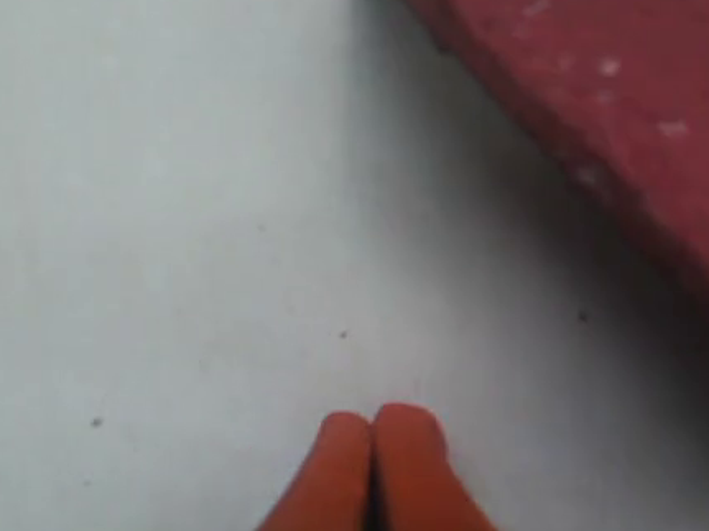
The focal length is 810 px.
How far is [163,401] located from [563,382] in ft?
0.22

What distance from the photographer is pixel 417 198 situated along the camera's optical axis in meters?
0.13

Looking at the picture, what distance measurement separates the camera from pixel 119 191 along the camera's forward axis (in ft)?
0.46

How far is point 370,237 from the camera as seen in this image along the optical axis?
134 mm

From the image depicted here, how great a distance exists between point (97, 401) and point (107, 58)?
60 mm

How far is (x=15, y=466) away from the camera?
0.15 metres

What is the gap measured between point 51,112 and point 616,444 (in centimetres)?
11.0

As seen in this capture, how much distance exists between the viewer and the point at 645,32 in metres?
0.08

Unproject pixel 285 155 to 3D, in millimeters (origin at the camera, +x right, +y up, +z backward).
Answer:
(-11, 18, -135)

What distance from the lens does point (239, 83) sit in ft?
0.45

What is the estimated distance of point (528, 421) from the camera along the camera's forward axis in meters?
0.13

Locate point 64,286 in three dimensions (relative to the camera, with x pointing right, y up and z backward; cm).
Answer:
(-5.1, -0.4, -14.5)

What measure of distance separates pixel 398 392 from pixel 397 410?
2.1 centimetres

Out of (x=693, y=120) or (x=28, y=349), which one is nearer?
(x=693, y=120)

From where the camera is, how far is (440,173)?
5.14 inches

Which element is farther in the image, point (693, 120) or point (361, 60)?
point (361, 60)

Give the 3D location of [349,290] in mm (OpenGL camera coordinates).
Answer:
(-1, -4, -135)

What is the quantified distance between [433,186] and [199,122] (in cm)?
4.1

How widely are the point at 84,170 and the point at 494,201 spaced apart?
0.232 feet

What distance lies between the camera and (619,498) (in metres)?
0.13

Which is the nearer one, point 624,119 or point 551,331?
point 624,119
